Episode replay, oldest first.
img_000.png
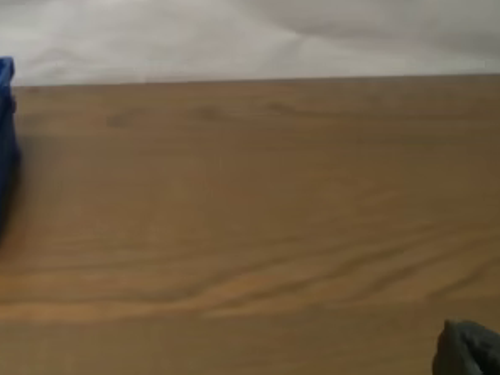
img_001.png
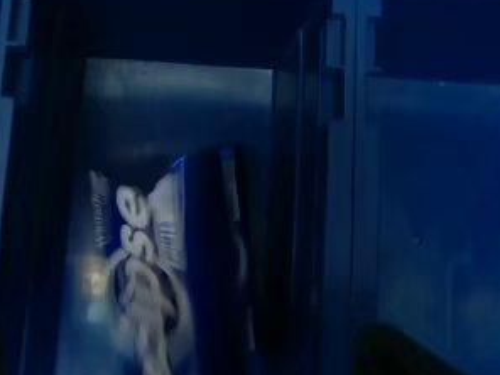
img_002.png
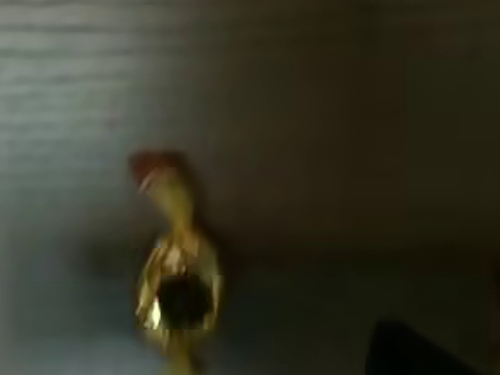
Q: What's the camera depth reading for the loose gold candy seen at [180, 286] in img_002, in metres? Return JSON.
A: {"answer_m": 0.123}
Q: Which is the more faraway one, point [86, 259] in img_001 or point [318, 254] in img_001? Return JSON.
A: {"answer": "point [86, 259] in img_001"}
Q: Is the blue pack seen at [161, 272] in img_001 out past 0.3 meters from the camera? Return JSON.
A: {"answer": false}
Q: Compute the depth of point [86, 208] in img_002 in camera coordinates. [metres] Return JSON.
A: {"answer_m": 0.126}
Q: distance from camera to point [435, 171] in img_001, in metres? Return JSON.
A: {"answer_m": 0.242}
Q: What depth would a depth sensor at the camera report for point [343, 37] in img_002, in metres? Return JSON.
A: {"answer_m": 0.124}
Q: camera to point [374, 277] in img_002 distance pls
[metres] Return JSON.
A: {"answer_m": 0.136}
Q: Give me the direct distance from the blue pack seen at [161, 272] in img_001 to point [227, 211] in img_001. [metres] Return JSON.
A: {"answer_m": 0.031}
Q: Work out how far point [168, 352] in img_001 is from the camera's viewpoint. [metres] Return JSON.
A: {"answer_m": 0.187}
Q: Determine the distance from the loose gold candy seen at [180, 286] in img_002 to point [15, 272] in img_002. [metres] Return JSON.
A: {"answer_m": 0.040}
